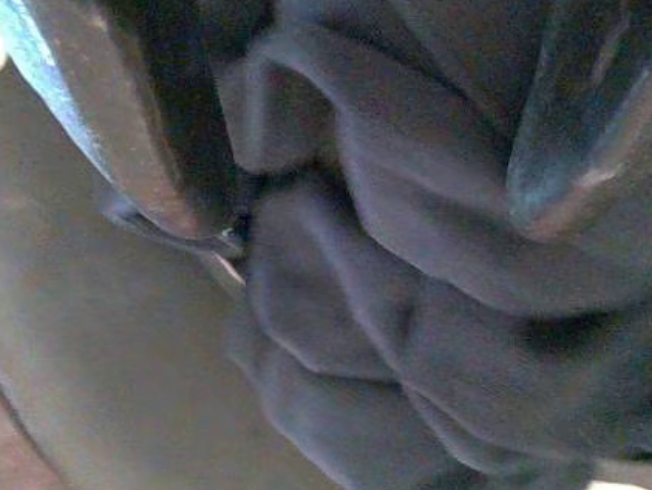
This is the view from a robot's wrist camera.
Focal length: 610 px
From the viewpoint of this photo, the surface at x=397, y=190 is 11.2 cm away.
From the viewpoint of this photo, the surface at x=373, y=119 is 10.8 cm away.
From the viewpoint of this photo, the surface at x=495, y=190 is 10.4 cm away.
From the viewpoint of this photo, the surface at x=258, y=331 is 18.0 cm away.
